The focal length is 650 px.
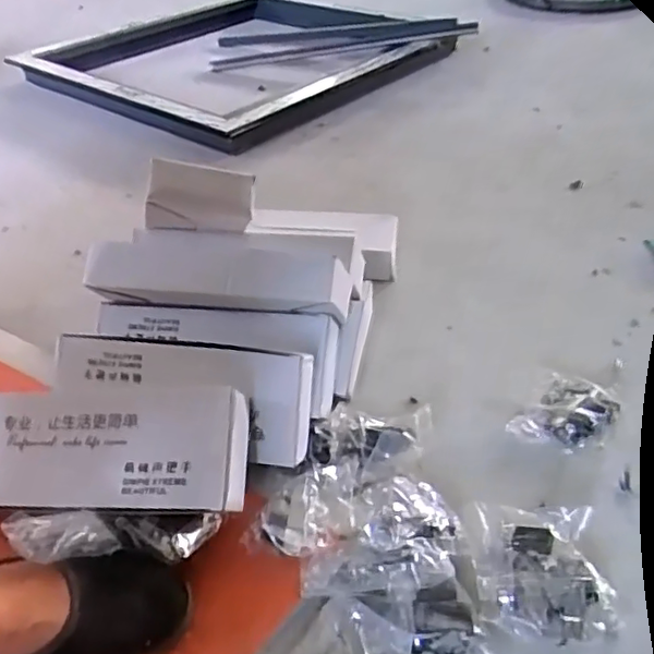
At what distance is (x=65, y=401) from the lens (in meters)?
0.515

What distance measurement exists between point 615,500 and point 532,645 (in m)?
0.151

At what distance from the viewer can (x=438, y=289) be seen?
79.3cm

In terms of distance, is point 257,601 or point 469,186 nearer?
point 257,601

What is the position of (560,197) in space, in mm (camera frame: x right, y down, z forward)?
(334, -185, 933)

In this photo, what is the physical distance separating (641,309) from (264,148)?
2.204 feet

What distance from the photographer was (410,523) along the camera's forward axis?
47.5cm

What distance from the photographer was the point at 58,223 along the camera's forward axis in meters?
0.904

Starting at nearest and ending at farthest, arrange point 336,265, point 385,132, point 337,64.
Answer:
point 336,265, point 385,132, point 337,64

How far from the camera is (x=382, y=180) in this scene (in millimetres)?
1105

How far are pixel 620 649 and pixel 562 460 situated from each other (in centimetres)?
15.5

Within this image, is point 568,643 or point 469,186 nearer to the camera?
point 568,643

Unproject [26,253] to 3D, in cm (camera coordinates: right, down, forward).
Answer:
(-40.0, -9.8, 86.9)

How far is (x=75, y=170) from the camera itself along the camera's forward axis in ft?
3.445

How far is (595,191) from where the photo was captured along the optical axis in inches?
36.32

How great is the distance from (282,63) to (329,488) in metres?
1.151

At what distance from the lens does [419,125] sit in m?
1.246

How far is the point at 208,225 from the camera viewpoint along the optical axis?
599 millimetres

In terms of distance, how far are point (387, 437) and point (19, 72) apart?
1237 millimetres

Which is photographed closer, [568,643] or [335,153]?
[568,643]

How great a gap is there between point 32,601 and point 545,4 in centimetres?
187.3

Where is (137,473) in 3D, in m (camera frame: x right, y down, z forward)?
(-0.140, 0.108, 0.482)

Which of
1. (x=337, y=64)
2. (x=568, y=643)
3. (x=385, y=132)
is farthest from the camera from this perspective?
(x=337, y=64)
